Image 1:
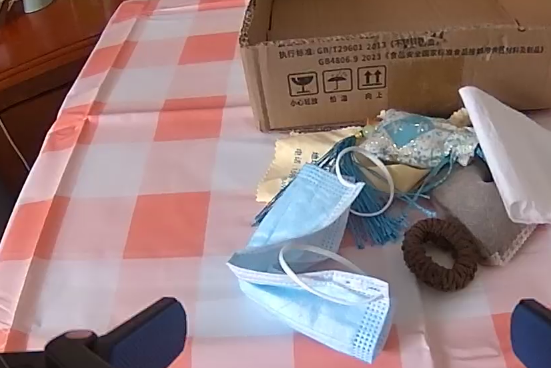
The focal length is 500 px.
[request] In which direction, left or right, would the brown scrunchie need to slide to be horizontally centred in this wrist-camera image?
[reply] Left
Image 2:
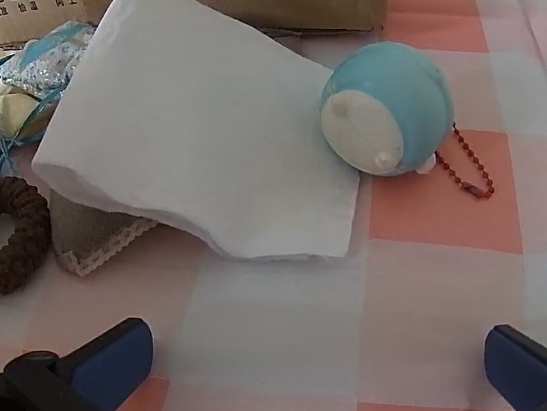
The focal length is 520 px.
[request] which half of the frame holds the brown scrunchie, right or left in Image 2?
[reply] Left
